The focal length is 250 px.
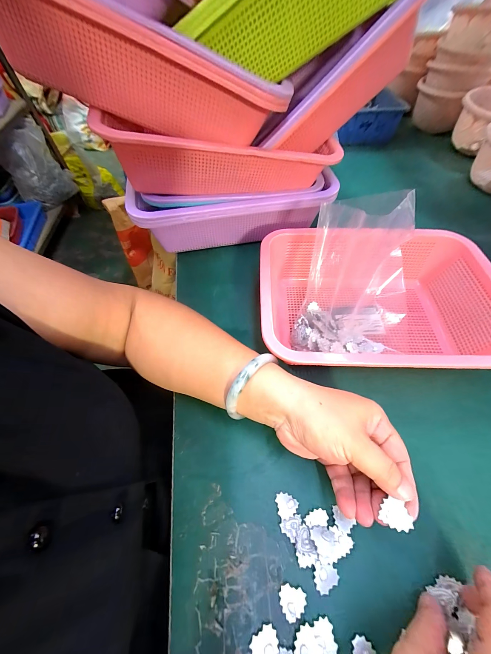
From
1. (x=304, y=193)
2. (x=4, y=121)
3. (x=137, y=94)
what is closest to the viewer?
(x=137, y=94)

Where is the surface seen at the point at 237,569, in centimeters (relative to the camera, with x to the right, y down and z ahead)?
(-0.7, 20.1, 20.5)

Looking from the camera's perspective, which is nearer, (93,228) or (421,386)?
(421,386)

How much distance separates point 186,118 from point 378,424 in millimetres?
347

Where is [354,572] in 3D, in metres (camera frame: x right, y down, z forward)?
(0.088, 0.199, 0.200)

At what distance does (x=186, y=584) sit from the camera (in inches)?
7.90

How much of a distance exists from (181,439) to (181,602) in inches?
4.73

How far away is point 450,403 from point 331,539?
19.3 centimetres

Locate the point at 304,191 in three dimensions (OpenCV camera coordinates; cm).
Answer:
(8.2, -19.0, 34.6)

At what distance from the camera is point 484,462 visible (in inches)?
9.77

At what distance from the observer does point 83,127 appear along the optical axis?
1.89m

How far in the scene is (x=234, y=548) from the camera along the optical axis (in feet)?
0.69

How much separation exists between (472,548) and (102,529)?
0.965ft

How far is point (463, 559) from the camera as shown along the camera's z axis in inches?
8.09

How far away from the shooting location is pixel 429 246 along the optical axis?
1.085 ft

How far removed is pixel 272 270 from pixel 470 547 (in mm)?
347

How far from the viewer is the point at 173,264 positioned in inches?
33.15

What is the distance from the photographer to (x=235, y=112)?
248 mm

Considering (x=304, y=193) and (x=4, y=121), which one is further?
(x=4, y=121)

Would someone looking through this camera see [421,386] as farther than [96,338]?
Yes

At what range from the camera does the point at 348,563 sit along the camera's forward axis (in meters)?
0.20

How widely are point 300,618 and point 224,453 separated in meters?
0.13

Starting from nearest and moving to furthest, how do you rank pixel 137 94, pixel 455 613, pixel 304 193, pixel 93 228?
pixel 455 613 → pixel 137 94 → pixel 304 193 → pixel 93 228
